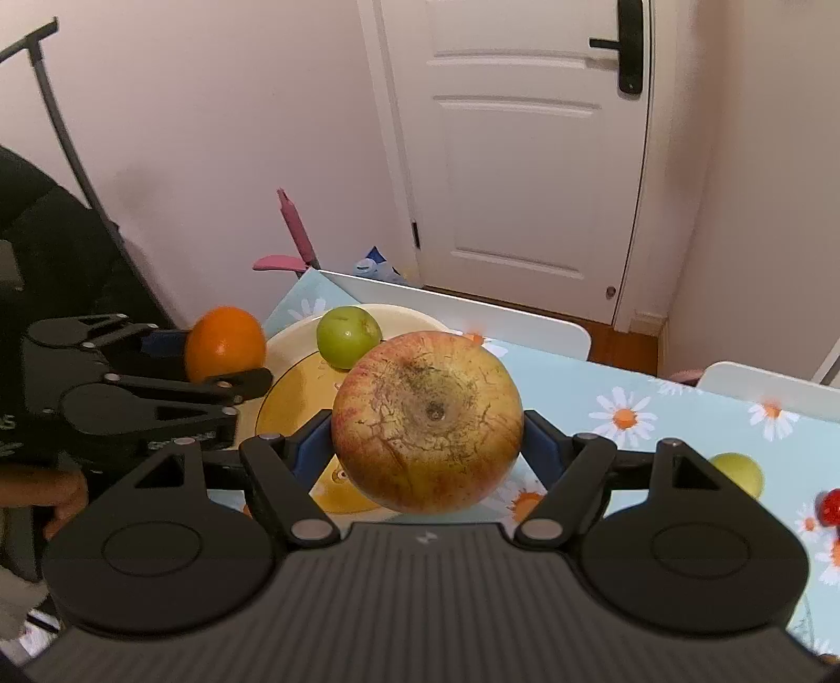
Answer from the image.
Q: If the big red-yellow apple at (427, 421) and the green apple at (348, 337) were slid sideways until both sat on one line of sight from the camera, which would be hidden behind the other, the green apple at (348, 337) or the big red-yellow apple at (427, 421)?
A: the green apple
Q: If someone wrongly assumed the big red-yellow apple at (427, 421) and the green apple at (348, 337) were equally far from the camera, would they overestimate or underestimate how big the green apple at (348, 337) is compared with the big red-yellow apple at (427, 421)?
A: underestimate
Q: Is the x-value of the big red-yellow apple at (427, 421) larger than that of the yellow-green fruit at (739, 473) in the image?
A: no
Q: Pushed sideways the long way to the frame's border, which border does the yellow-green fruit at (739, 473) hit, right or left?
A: left
